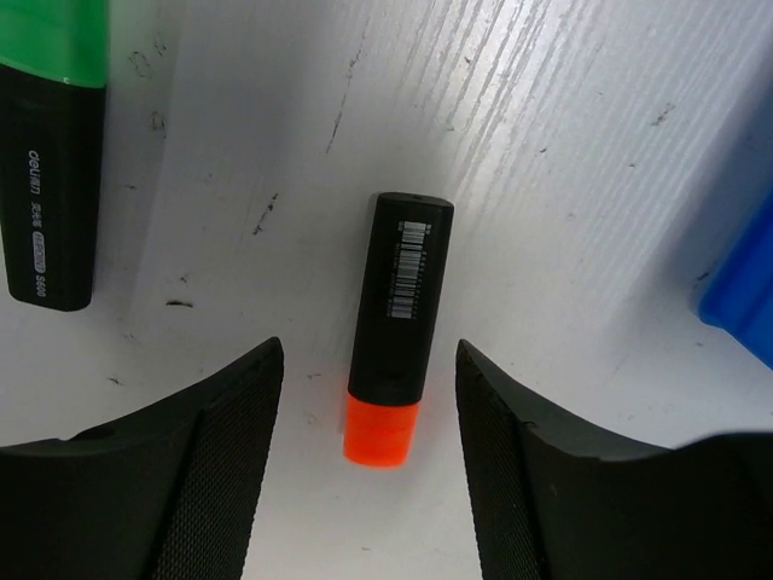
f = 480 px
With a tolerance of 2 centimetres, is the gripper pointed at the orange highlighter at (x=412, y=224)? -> no
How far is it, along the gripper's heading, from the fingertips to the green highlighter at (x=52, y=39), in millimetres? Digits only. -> 37
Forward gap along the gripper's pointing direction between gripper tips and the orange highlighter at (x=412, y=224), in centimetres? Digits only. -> 2.6
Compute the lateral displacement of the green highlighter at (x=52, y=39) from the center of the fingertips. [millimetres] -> left by 74
